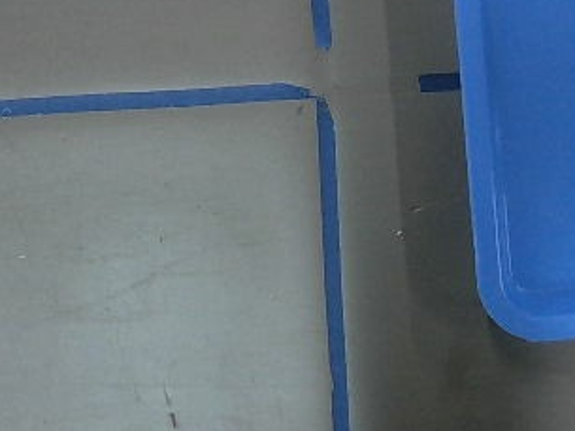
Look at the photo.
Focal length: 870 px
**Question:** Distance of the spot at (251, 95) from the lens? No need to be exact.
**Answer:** Estimated at 52 centimetres.

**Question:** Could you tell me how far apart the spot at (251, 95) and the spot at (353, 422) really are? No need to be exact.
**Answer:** About 21 centimetres.

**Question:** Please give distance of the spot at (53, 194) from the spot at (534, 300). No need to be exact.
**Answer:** Close to 29 centimetres.

